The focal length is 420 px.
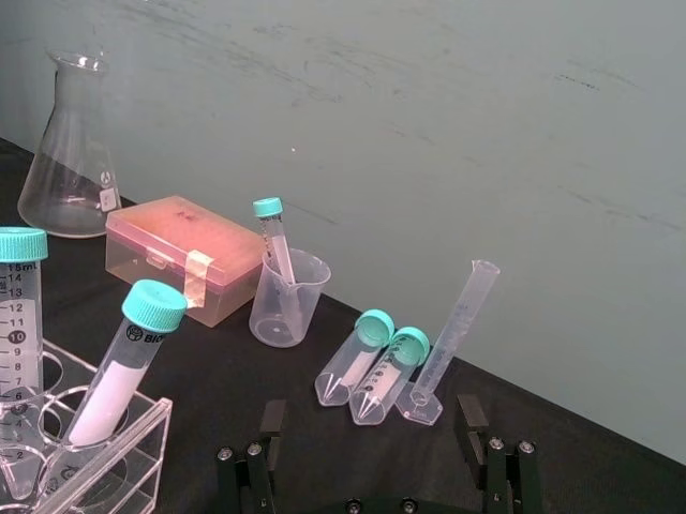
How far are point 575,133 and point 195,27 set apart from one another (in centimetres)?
58.4

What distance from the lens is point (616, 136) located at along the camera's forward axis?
51.8cm

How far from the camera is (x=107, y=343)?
293 mm

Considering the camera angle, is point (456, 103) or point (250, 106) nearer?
point (456, 103)

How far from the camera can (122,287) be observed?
1.148ft

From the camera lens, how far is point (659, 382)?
595mm

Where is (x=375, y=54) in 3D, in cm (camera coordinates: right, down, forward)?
(3.9, -29.2, 58.5)

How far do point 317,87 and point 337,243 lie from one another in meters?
0.244

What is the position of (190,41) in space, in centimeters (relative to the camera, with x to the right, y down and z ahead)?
(-25.3, -35.9, 67.4)

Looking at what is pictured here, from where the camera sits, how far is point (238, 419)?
0.274 metres

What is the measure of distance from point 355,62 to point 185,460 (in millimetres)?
547

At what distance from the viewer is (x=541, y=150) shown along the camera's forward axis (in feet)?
1.810

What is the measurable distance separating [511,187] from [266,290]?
39.8cm

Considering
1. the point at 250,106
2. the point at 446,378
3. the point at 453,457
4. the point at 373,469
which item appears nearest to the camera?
the point at 373,469

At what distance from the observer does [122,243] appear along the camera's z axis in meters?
0.339

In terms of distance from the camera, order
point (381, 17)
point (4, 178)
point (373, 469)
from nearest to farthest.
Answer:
point (373, 469)
point (4, 178)
point (381, 17)

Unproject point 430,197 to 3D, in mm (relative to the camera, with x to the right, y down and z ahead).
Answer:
(122, -97, 623)

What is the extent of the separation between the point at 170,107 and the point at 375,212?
40.5 centimetres

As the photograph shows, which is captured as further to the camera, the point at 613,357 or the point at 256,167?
the point at 256,167

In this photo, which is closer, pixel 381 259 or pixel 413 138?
pixel 413 138

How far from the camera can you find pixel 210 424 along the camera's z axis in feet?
0.866

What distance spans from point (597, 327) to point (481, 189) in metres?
0.259

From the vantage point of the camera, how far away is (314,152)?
26.16 inches
